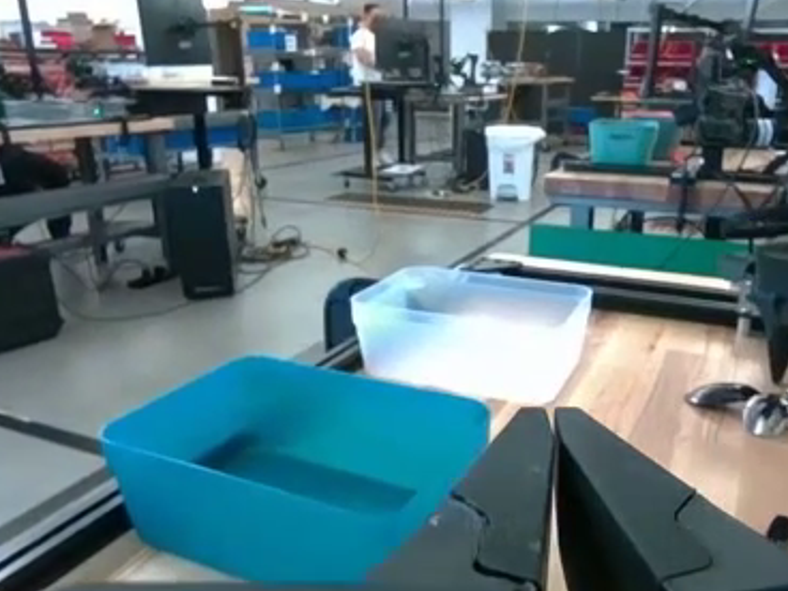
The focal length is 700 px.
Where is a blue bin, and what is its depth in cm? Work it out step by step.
Pixel: (622, 135)
Edge pixels: (589, 141), (656, 141)
Apparent size = 656 - 589 = 67 px
Real size ~ 18.0 cm
Depth = focal length * real size / apparent size = 700 * 18.0 / 67 = 188.1 cm
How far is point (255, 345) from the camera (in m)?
2.85
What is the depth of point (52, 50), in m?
3.60
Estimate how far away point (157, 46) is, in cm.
370.6
